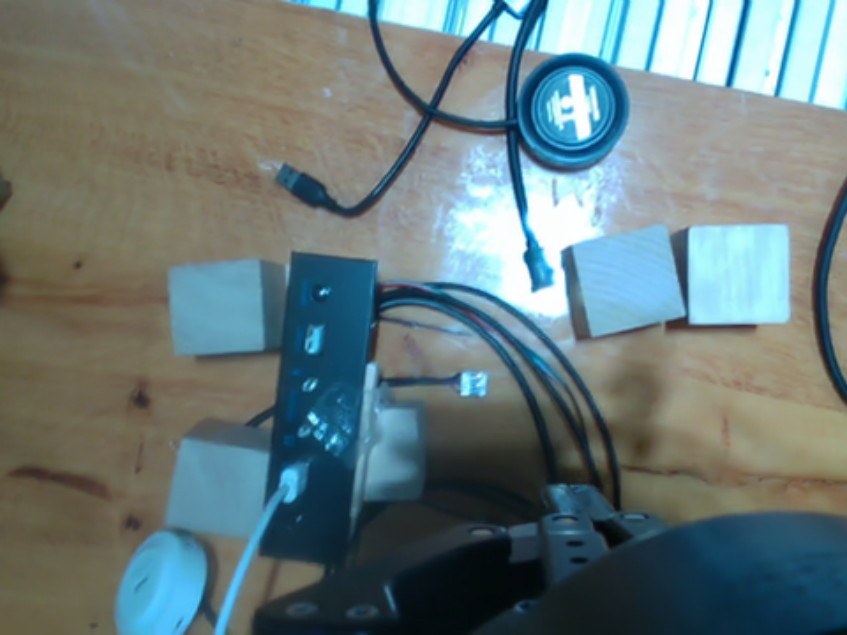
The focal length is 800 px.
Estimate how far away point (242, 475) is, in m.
0.41
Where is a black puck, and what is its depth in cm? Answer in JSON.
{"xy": [574, 90], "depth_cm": 43.1}
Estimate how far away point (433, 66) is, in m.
0.46
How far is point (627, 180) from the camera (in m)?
0.45
